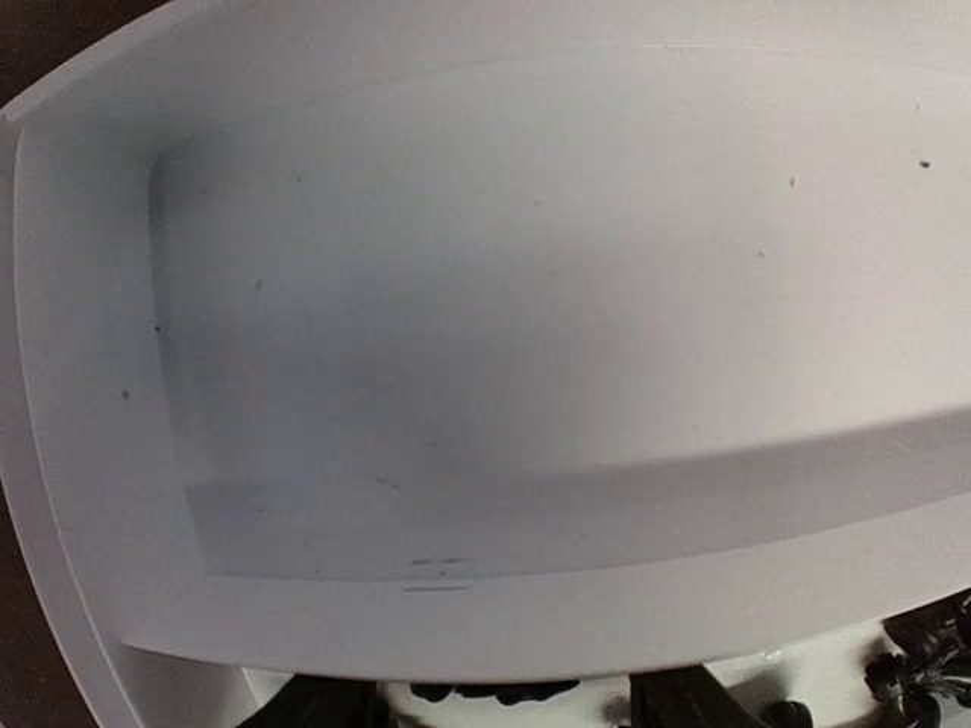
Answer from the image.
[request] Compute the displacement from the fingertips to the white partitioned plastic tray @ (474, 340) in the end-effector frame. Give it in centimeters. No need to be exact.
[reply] 1 cm to the left; 6 cm up; 2 cm forward
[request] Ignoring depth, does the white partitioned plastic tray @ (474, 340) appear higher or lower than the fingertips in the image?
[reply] higher
